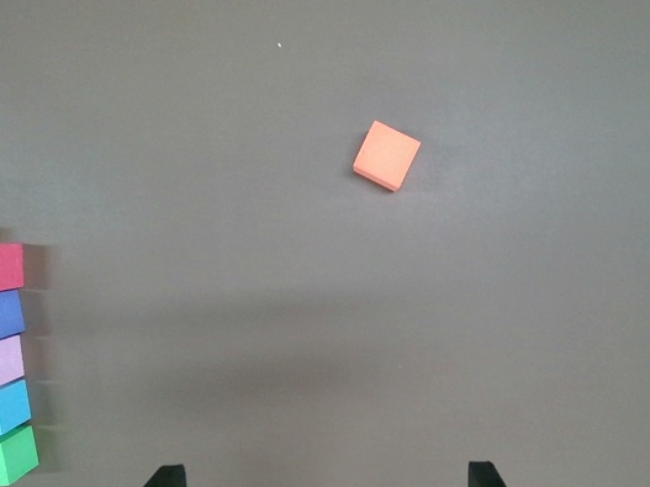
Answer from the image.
- Test: the orange cube width greater than 13 centimeters?
= no
- What's the range from the camera to the orange cube? Give it in cm.
= 56.9
